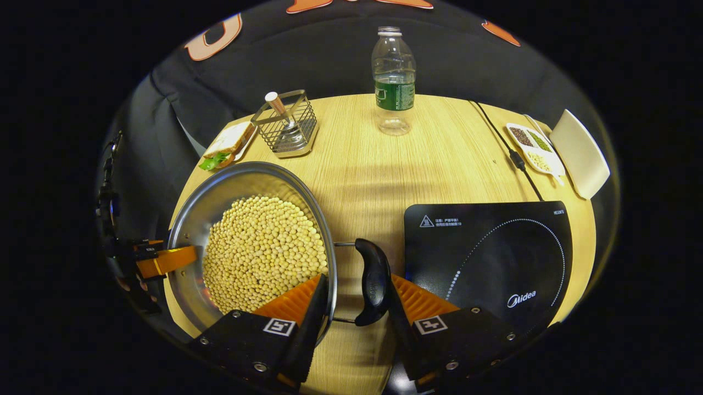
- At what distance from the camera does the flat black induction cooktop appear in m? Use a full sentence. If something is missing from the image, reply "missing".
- The estimated depth of the flat black induction cooktop from the camera is 0.121 meters.
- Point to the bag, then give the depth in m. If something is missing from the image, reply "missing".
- missing
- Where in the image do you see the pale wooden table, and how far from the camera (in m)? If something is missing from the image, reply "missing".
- 384,164, 0.252 meters
